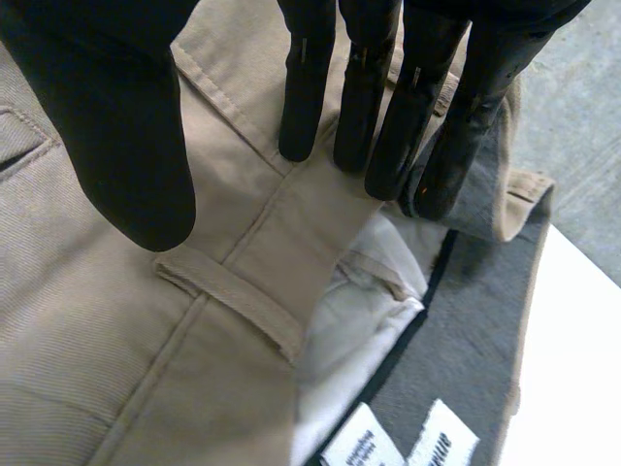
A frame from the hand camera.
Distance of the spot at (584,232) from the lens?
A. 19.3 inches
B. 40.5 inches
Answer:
A
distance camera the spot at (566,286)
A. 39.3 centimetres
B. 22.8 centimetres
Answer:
A
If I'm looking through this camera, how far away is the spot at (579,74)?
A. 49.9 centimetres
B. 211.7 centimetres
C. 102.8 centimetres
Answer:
A
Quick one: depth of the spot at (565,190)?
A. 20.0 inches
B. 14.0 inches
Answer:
A
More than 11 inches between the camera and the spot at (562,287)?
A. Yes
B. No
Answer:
A
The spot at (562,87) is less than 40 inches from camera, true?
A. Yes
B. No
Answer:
A
